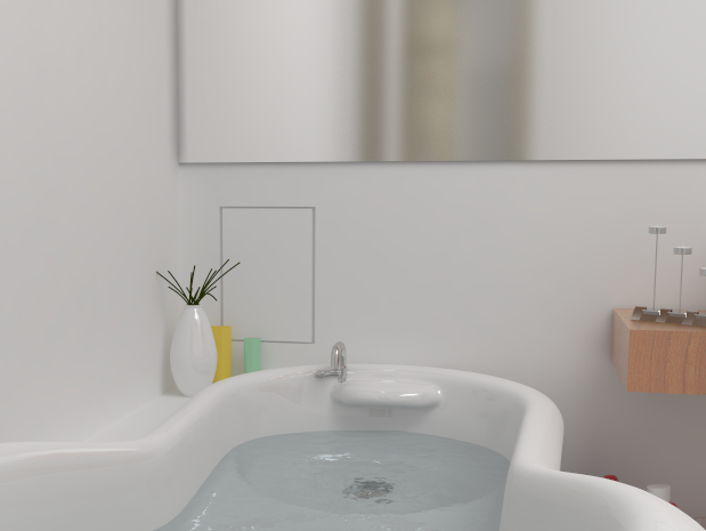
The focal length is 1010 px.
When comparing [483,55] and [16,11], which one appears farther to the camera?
[483,55]

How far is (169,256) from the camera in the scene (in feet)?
7.97

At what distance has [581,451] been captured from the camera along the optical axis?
240cm

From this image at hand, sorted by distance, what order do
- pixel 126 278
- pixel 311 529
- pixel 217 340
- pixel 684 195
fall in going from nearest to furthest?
pixel 311 529, pixel 126 278, pixel 684 195, pixel 217 340

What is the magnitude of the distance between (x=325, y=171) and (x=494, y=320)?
0.53 m

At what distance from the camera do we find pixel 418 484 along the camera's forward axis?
1885 mm

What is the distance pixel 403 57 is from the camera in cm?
239

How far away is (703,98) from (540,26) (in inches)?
15.2

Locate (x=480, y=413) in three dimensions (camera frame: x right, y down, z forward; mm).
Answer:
(276, 322, 2212)

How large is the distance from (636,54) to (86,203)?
4.08 feet

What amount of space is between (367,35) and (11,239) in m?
1.08

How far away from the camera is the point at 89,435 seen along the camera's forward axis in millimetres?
1966

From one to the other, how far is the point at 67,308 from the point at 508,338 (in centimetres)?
105

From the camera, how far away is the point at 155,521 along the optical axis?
1596 mm

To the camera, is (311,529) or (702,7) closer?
(311,529)

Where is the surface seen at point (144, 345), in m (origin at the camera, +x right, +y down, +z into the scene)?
(-0.47, 0.18, 2.27)

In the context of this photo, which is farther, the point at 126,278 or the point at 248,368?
the point at 248,368

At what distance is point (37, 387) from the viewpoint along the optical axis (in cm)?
174

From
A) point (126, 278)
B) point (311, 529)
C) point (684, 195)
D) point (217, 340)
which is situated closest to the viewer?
point (311, 529)

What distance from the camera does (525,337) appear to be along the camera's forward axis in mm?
2400

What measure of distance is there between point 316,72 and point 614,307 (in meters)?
0.88

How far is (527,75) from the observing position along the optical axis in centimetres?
235

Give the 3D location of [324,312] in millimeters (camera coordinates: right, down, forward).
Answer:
(-70, 114, 2469)
